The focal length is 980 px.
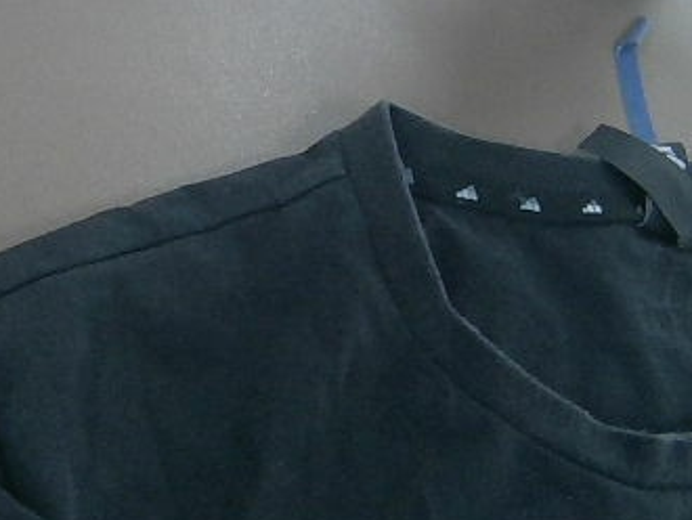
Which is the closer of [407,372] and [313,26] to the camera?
[407,372]

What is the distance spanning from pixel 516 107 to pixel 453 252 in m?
0.06

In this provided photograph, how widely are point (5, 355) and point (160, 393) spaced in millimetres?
40

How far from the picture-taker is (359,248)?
0.907 feet

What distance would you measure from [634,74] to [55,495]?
0.810 feet

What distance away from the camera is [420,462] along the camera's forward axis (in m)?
0.26

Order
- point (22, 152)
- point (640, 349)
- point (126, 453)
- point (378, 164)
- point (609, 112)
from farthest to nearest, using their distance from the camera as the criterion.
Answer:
1. point (609, 112)
2. point (640, 349)
3. point (378, 164)
4. point (22, 152)
5. point (126, 453)

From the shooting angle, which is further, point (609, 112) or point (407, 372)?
point (609, 112)

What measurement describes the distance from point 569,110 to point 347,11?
83 millimetres

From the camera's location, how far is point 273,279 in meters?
0.27

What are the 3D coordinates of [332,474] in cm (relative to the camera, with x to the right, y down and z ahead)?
(-0.4, 5.6, 25.2)

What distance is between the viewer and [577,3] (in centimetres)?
35.8

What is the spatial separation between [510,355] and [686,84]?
0.457 ft

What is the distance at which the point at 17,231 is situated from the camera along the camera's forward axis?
250 mm

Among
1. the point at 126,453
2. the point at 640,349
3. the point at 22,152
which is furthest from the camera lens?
the point at 640,349

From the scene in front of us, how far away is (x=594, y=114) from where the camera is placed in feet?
1.12

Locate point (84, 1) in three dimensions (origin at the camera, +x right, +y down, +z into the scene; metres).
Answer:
(-0.077, -0.076, 0.283)

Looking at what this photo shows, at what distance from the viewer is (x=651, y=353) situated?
1.011 ft

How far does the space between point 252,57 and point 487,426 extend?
0.426 ft

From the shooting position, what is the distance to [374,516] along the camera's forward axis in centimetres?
25.2

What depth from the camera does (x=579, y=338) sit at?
30.1 centimetres

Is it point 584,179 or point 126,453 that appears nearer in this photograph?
point 126,453

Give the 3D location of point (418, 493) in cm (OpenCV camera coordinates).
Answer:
(1.9, 6.2, 25.9)
